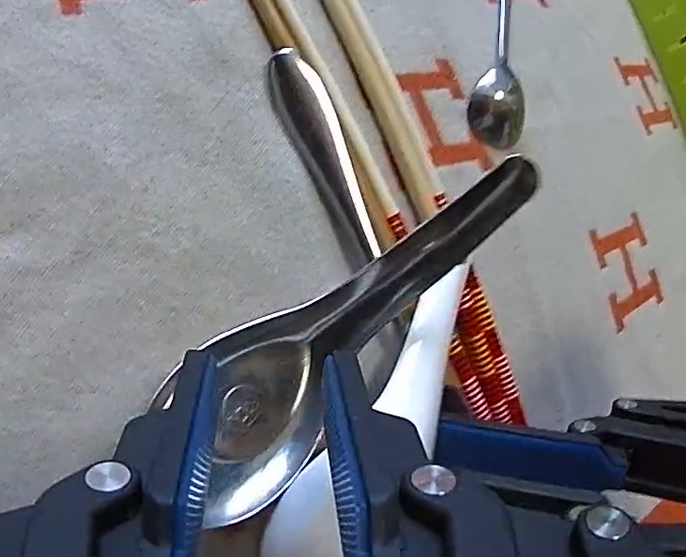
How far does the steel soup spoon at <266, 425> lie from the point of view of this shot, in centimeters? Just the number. 12.8
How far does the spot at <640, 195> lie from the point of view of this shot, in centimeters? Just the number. 25.3
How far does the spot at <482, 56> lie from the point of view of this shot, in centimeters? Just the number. 21.4
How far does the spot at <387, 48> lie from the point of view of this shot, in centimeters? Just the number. 19.0
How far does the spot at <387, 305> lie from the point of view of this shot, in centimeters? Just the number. 13.4
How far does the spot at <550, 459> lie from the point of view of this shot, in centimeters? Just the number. 14.2
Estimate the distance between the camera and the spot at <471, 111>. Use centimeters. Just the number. 20.2
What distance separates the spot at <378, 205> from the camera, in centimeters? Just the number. 17.1
